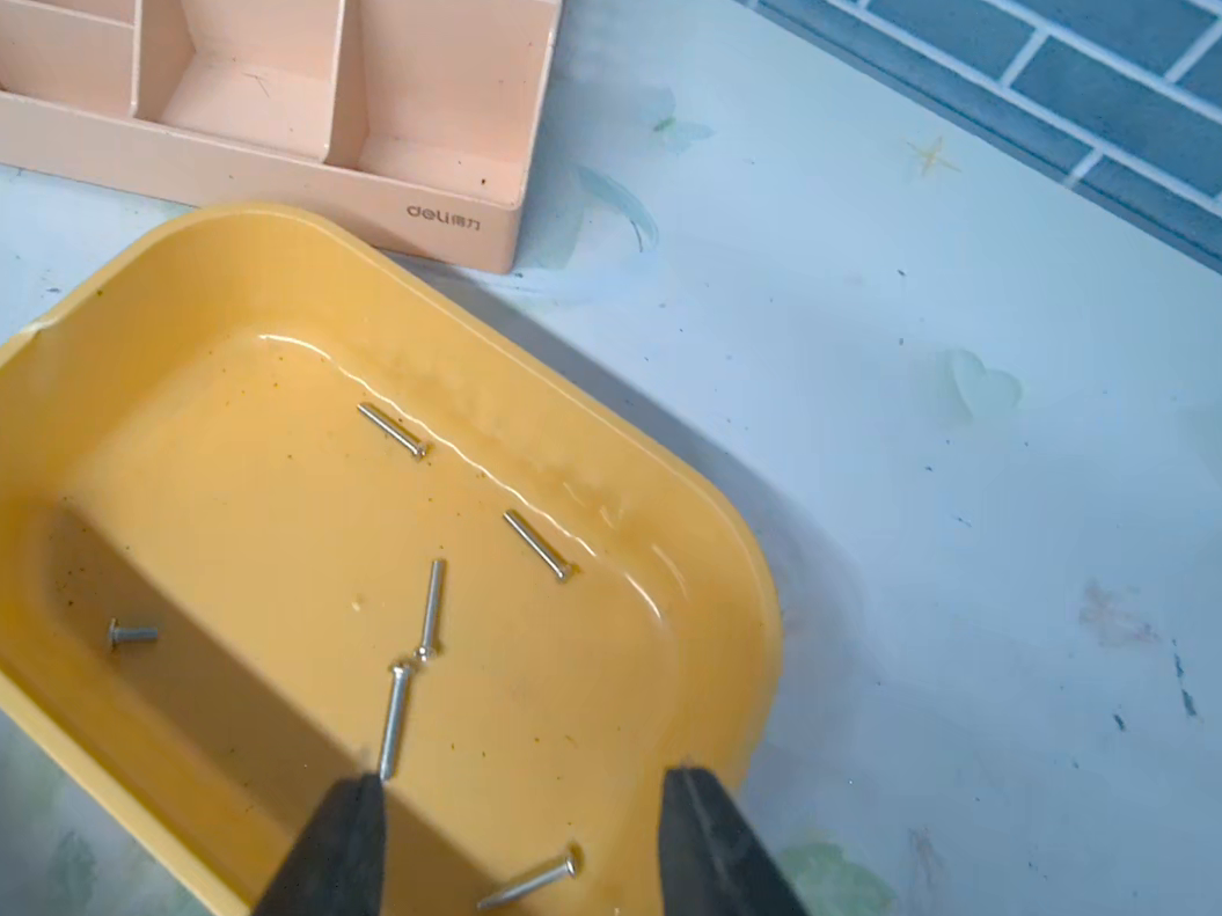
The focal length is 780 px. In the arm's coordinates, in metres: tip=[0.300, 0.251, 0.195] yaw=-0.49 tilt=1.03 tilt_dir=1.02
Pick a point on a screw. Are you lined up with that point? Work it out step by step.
Screw: at (572, 862)
Going straight down, the gripper lands at: (446, 859)
Error right in the image ≈ 0.041 m
Error up in the image ≈ 0.000 m
Image right, in the arm's axes = (cos(yaw), sin(yaw)) = (cos(-0.49), sin(-0.49)) = (0.882, -0.471)
Image up, in the arm's axes = (-sin(yaw), cos(yaw)) = (0.471, 0.882)
Move = error right × image right + error up × image up = 0.041 × (0.882, -0.471) + 0.000 × (0.471, 0.882) = (0.036, -0.019) m
Target = tip + move = (0.300, 0.251) + (0.036, -0.019) = (0.336, 0.232) m
Distance to move = √(0.036² + (-0.019)²) = 0.041 m
Lined up (within 0.02 m)? 0.041 ≥ 0.02, so no
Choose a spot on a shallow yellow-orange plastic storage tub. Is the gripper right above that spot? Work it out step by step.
Shallow yellow-orange plastic storage tub: at (155, 470)
Going straight down, the gripper lands at: (446, 859)
Error right in the image ≈ -0.118 m
Error up in the image ≈ 0.119 m
Image right, in the arm's axes = (cos(yaw), sin(yaw)) = (cos(-0.49), sin(-0.49)) = (0.882, -0.471)
Image up, in the arm's axes = (-sin(yaw), cos(yaw)) = (0.471, 0.882)
Move = error right × image right + error up × image up = -0.118 × (0.882, -0.471) + 0.119 × (0.471, 0.882) = (-0.048, 0.161) m
Target = tip + move = (0.300, 0.251) + (-0.048, 0.161) = (0.252, 0.412) m
Distance to move = √((-0.048)² + 0.161²) = 0.168 m
Lined up (within 0.02 m)? 0.168 ≥ 0.02, so no
